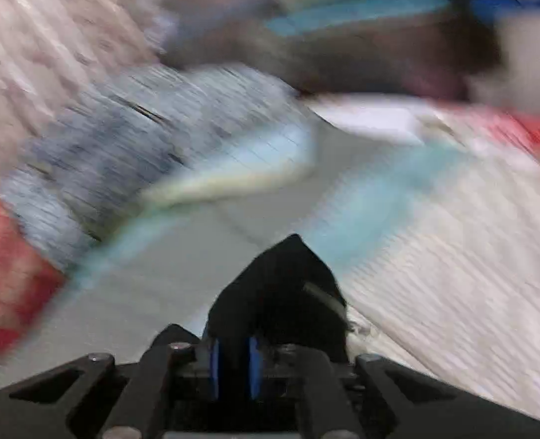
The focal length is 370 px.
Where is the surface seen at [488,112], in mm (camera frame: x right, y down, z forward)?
(272, -134, 387)

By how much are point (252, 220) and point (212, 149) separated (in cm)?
20.1

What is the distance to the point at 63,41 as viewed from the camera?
0.96 metres

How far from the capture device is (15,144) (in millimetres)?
951

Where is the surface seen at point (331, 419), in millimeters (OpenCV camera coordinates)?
(12, 36, 60)

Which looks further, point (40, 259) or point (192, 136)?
point (192, 136)

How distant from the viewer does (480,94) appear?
19.06 inches

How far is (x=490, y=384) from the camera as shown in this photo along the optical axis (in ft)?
0.57

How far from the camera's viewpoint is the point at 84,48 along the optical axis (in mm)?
1006

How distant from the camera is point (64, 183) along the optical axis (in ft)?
1.79

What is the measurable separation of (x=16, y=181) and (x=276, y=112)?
0.46m

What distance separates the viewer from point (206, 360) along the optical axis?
0.10 m

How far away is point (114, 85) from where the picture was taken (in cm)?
74.8

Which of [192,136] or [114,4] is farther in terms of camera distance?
[114,4]

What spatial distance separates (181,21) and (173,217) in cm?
82.6

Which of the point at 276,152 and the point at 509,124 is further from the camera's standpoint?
the point at 276,152

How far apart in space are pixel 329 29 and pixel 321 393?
0.64 metres

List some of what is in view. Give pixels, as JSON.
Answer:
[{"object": "pants", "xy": [279, 291]}]
